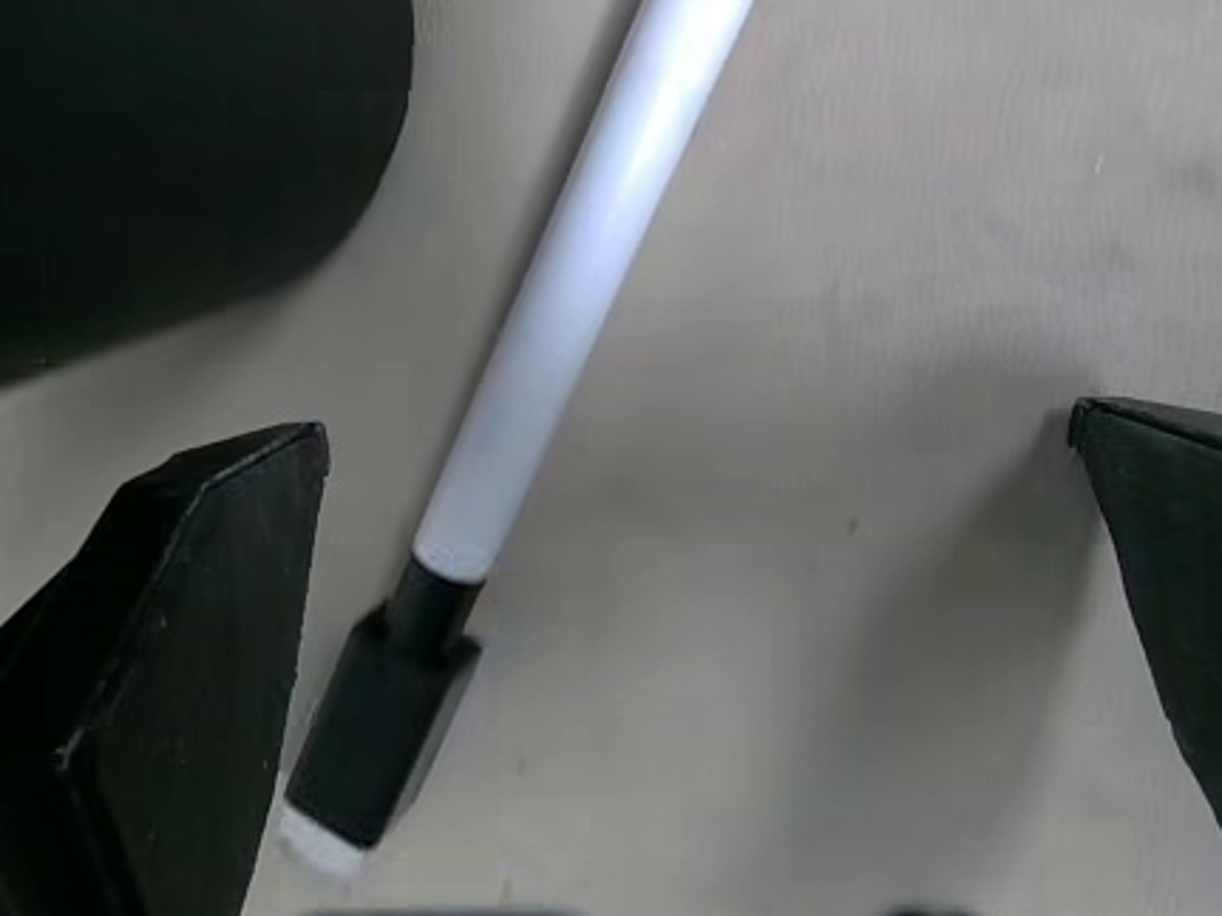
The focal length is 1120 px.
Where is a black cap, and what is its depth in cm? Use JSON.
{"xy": [381, 733], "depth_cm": 12.1}
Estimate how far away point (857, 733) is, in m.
0.110
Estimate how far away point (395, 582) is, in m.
0.122
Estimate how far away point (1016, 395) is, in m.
0.103
